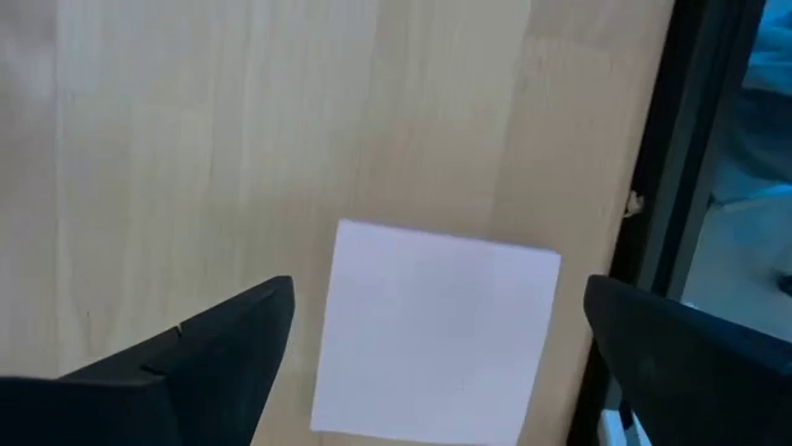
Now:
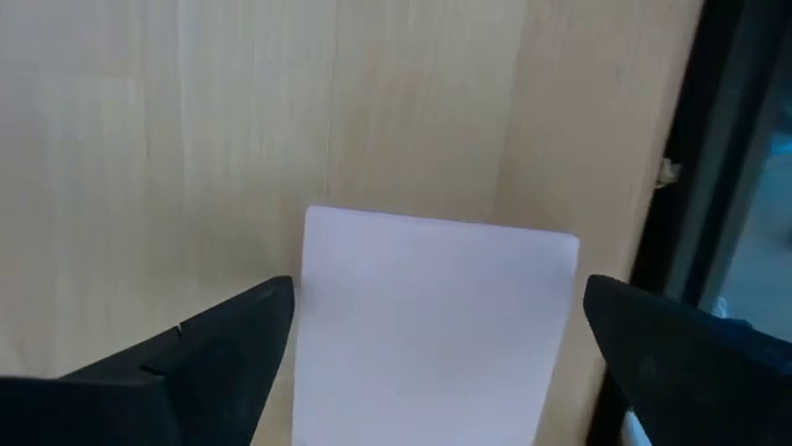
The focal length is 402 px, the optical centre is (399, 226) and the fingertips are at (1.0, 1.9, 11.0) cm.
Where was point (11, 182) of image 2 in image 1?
[97, 190]
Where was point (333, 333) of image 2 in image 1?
[354, 328]
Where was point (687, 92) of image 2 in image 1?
[647, 139]
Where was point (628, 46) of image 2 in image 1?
[599, 102]
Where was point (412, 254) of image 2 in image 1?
[423, 262]
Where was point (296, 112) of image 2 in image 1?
[332, 144]
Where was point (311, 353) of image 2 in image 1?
[333, 348]
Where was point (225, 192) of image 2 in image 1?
[271, 205]
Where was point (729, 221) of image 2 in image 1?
[683, 245]
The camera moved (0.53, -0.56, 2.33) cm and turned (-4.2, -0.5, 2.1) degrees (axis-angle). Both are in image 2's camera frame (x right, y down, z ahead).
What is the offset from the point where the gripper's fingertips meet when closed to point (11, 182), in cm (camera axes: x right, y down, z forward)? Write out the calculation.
Same point in image 1: (97, 190)
Lens distortion: small
With the camera's turn undone = (97, 190) rotated by (4.2, 0.5, -2.1) degrees = (98, 171)
Disparity in x = 98 - 11 = 87 px
Pixels from centre = 98 - 399 = -301 px
Depth = (focal length × move right - pixels from centre × move ahead) / disparity = (402 × 0.53 - (-301) × 2.33) / 87 = (213.06 - (-701.33)) / 87 = 914.39 / 87 = 10.5 cm
Right of the camera ≈ -10.3 cm
Down from the camera ≈ -1.2 cm
Offset = (right, down, depth) - fingertips = (-10.3, -1.2, 10.5) - (1.0, 1.9, 11.0) = (-11.3, -3.1, -0.5) cm
Between the fingers? no
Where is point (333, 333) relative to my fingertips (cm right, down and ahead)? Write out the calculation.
Same point in image 1: (354, 328)
Lens distortion: small
With the camera's turn undone = (354, 328) rotated by (4.2, 0.5, -2.1) degrees = (361, 299)
Disparity in y = 299 - 333 = -34 px
Pixels from centre = 299 - 226 = 73 px
Depth = (focal length × move down - pixels from centre × move ahead) / disparity = (402 × (-0.56) - 73 × 2.33) / (-34) = (-225.12 - 170.09) / (-34) = -395.21 / (-34) = 11.6 cm
Right of the camera = (x - centre x) × depth / focal length = (333 - 399) × 11.6 / 402 = -1.9 cm
Down from the camera = (y - centre y) × depth / focal length = (333 - 226) × 11.6 / 402 = 3.1 cm
Offset = (right, down, depth) - fingertips = (-1.9, 3.1, 11.6) - (1.0, 1.9, 11.0) = (-2.9, 1.2, 0.6) cm
Between the fingers? maybe
